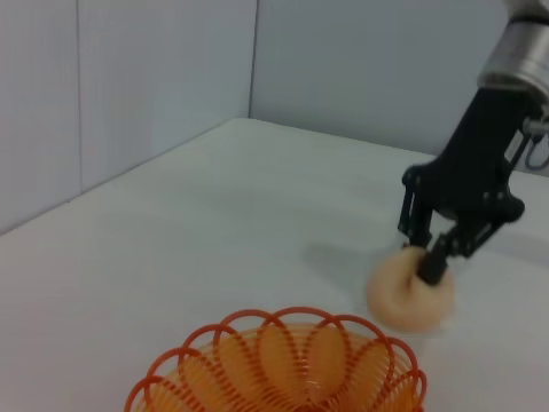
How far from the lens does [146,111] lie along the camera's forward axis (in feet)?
2.426

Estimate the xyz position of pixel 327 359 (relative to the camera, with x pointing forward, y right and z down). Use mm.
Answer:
(413, 31, 92)

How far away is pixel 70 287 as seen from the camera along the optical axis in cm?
51.7

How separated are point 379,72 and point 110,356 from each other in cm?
59.0

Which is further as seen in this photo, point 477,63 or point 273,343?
point 477,63

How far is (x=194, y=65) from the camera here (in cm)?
81.0

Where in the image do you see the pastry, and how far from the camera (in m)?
(408, 296), 0.473 m

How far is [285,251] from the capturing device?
610mm

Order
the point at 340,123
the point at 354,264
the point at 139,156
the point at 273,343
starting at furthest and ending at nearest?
1. the point at 340,123
2. the point at 139,156
3. the point at 354,264
4. the point at 273,343

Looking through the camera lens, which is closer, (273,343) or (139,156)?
(273,343)

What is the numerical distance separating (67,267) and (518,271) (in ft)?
1.272

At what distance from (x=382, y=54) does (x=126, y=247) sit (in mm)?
473

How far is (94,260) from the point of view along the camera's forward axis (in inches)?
21.99

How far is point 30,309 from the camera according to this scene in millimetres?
486

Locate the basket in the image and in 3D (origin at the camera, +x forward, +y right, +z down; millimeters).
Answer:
[276, 405], at (390, 1, 112)

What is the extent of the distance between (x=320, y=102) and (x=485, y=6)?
0.241 m

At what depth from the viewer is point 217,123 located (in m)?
0.911

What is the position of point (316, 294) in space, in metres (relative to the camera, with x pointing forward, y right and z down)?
(0.547, 0.033, 0.070)

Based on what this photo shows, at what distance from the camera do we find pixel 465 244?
45.6 cm
